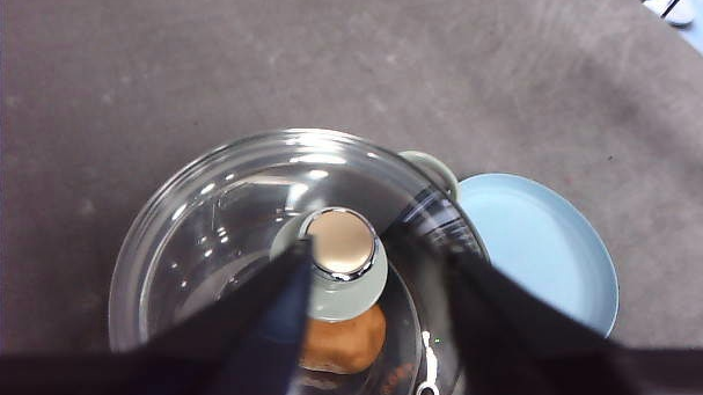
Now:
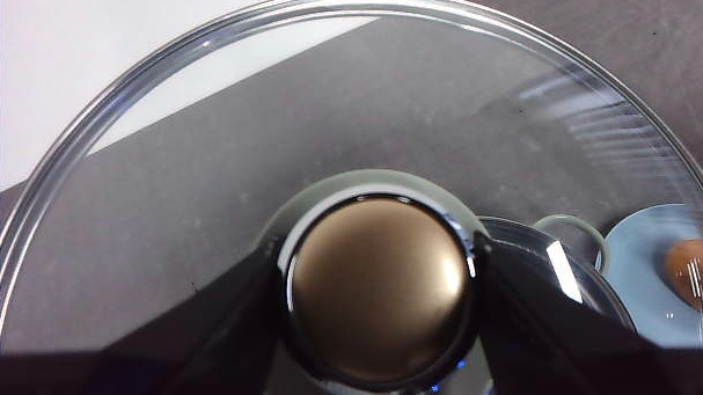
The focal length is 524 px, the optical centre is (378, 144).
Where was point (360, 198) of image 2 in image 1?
moved
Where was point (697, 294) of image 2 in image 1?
hidden
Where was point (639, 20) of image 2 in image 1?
[480, 18]
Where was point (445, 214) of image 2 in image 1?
moved
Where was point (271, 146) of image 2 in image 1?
[63, 48]
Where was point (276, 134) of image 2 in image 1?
[72, 37]
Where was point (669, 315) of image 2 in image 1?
hidden
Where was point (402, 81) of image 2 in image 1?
[246, 16]
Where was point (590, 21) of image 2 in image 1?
[439, 8]
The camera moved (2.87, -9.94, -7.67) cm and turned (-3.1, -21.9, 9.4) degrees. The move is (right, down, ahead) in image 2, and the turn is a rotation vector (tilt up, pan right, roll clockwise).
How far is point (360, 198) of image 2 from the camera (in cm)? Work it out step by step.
In image 1: it moved, so can't triangulate
Estimated depth ≈ 11.0 cm
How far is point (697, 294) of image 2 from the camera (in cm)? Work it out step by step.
In image 1: hidden, so can't triangulate
Estimated depth ≈ 52.3 cm
